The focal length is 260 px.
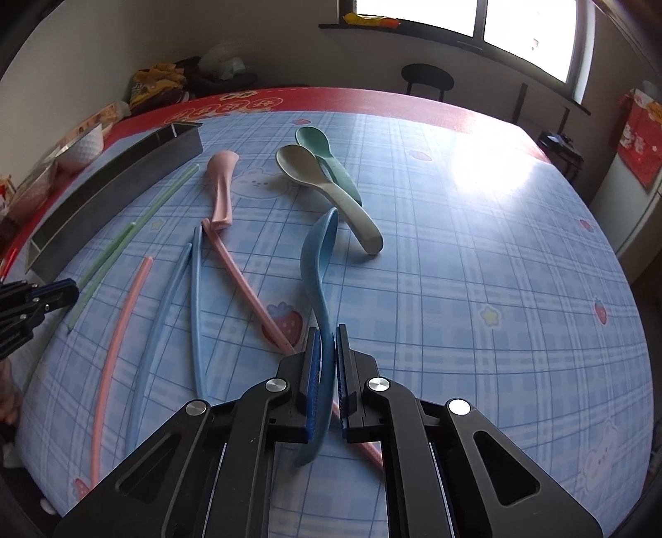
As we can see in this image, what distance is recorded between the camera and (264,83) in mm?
1020

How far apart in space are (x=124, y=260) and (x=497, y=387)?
299 millimetres

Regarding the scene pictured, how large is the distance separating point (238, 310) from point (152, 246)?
11.4 cm

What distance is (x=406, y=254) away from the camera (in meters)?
0.175

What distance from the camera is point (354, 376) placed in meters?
0.084

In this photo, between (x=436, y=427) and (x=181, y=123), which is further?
(x=181, y=123)

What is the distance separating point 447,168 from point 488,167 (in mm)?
77

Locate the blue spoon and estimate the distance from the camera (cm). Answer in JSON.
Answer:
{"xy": [316, 265], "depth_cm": 12.3}

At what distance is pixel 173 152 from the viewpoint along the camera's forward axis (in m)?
0.244

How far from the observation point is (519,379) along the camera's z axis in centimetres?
11.7

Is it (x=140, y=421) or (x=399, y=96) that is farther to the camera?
(x=399, y=96)

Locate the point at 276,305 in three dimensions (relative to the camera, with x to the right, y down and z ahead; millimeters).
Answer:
(-31, 18, 153)

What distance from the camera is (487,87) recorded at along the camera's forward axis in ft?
2.697

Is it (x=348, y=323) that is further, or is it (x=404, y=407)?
(x=348, y=323)

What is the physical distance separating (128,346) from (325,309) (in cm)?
13.9

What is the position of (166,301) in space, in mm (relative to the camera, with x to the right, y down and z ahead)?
(-107, 18, 148)

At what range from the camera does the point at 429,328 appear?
0.465ft

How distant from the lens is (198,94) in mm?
783
